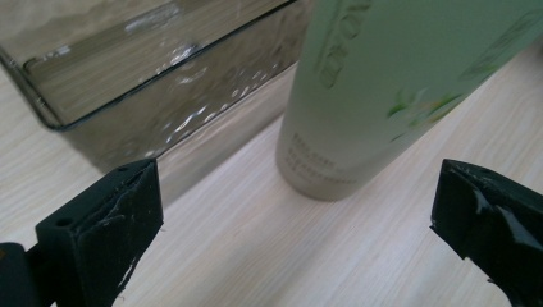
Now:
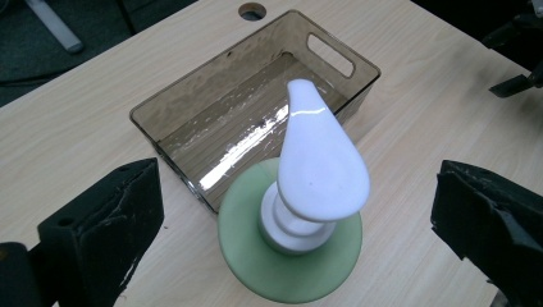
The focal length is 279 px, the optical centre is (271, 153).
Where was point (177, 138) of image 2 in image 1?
[64, 59]
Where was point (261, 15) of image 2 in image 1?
out of view
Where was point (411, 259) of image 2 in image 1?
[408, 235]
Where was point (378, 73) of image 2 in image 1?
out of view
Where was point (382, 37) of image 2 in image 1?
out of view
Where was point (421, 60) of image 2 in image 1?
out of view
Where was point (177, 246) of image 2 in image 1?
[26, 210]
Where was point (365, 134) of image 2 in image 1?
hidden
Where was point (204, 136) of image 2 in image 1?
[106, 58]
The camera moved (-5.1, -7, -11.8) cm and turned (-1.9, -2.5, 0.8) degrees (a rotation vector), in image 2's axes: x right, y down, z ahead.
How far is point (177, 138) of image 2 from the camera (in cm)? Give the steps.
Same point in image 1: (64, 59)
Lens distortion: small
Without the rotation = (64, 59) rotated by (1.9, 2.5, -0.8) degrees = (79, 54)
Shift in x = 79 - 177 = -98 px
Pixels from centre = 79 - 271 = -192 px
Depth = (focal length * move right - pixels from centre * move ahead) / shift = (279 * (-5.1) - (-192) * (-11.8)) / (-98) = (-1422.9 - 2265.6) / (-98) = -3688.5 / (-98) = 37.6 cm
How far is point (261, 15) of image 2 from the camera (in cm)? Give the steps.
Same point in image 1: out of view, so can't triangulate
Depth ≈ 49.0 cm
